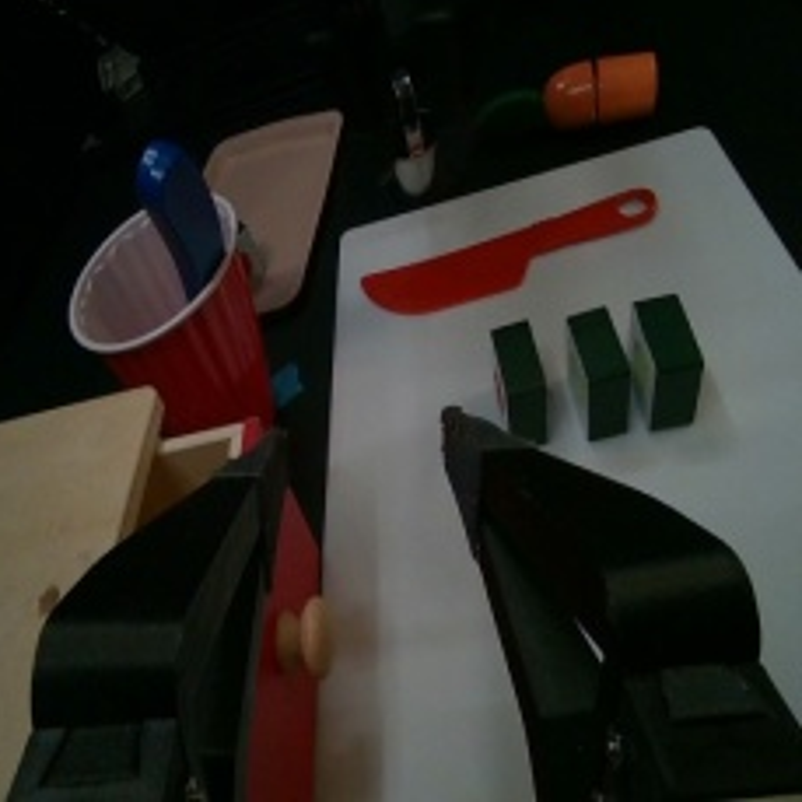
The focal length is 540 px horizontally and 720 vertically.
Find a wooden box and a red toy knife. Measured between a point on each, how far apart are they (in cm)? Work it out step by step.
Wooden box: pixel (29, 555), depth ≈ 20.3 cm
Red toy knife: pixel (499, 260), depth ≈ 34.7 cm
Difference in the image plane ≈ 24.0 cm
Depth difference = 34.7 - 20.3 = 14.4 cm
Straight-line distance = √(difference in the image plane² + depth difference²) = √(24.0² + 14.4²) = 28.0 cm
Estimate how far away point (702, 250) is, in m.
0.302
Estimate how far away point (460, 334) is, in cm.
32.7
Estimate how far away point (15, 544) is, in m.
0.208
